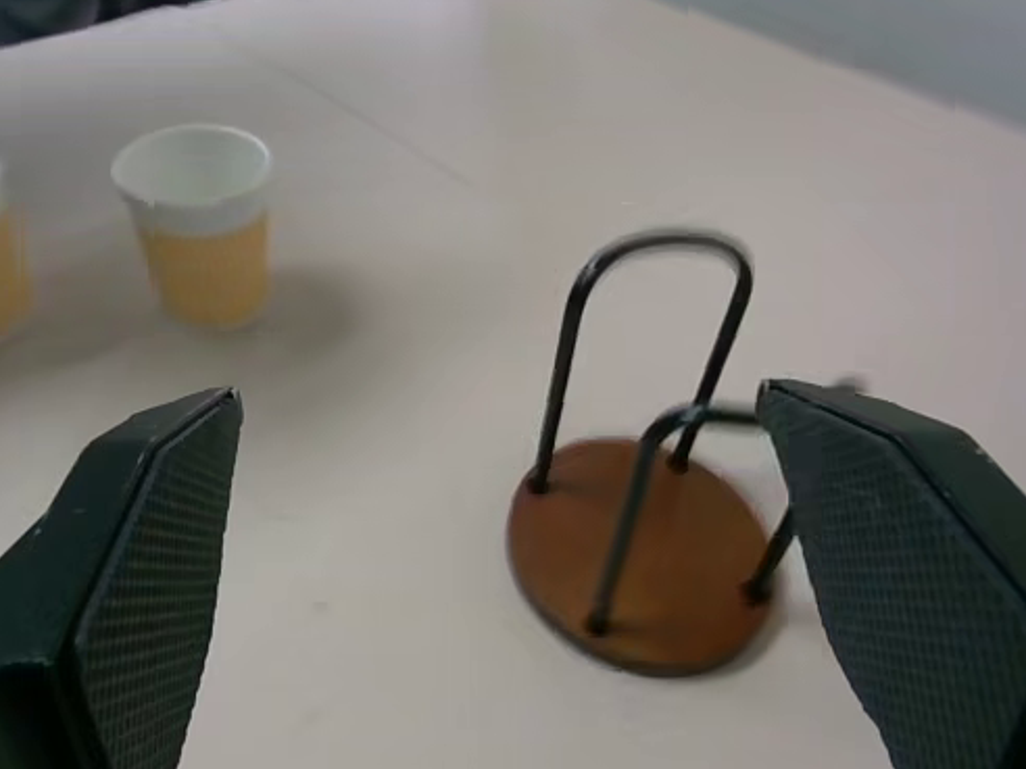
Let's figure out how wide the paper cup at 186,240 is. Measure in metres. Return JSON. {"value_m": 0.059}
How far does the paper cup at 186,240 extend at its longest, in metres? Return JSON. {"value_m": 0.095}
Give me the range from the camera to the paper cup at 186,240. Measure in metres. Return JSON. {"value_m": 0.376}
